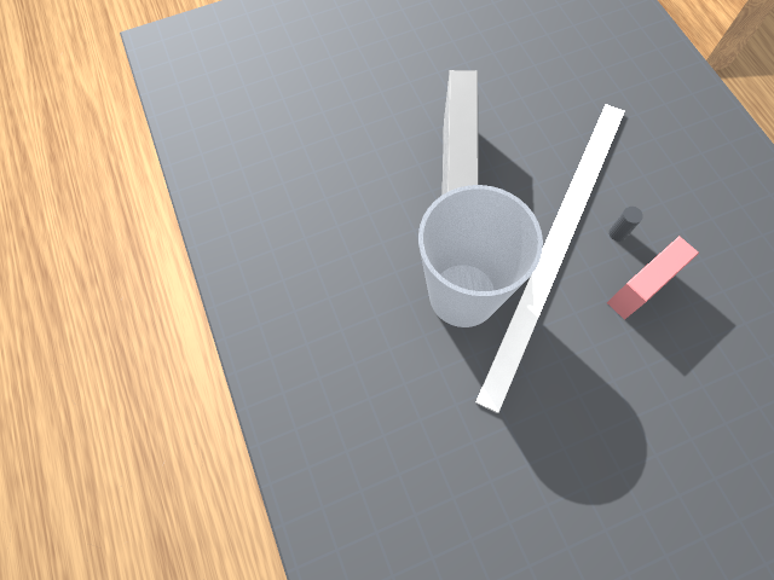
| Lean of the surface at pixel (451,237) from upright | 7 deg |
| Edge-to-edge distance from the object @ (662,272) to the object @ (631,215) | 0.027 m |
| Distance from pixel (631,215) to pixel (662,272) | 0.053 m |
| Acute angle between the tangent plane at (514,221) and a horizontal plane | 83 deg |
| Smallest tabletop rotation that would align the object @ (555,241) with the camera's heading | 30 deg |
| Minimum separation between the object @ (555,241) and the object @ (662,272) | 0.043 m |
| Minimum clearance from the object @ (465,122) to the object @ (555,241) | 0.058 m |
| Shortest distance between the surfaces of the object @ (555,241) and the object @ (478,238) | 0.014 m |
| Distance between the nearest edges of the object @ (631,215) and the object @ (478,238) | 0.100 m |
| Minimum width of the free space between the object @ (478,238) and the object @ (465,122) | 0.015 m |
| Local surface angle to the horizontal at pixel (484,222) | 83 deg |
